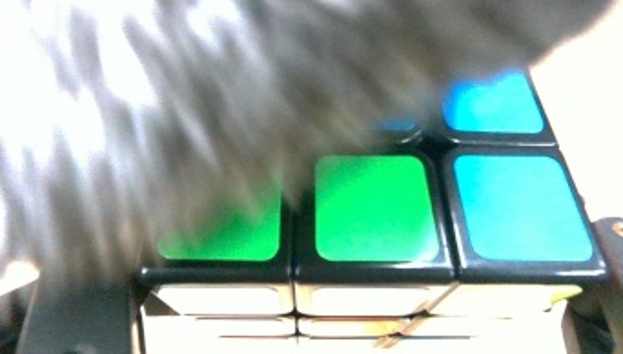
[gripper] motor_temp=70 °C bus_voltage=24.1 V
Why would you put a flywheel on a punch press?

It stores energy between strokes so the motor doesn't have to supply the whole punching load at once.

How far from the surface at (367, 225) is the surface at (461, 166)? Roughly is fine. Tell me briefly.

Best guess: 0.02 m.

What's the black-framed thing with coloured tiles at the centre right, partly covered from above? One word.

Cube

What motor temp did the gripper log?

The gripper logged a motor temperature of 70 °C.

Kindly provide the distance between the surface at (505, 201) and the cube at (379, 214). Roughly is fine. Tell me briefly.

It's about 0.02 m.

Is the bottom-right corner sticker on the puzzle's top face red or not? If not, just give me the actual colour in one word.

Blue

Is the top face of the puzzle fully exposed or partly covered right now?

It's partly covered by something grey and fuzzy.

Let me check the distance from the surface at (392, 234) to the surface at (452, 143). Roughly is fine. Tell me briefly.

Around 0.02 m.

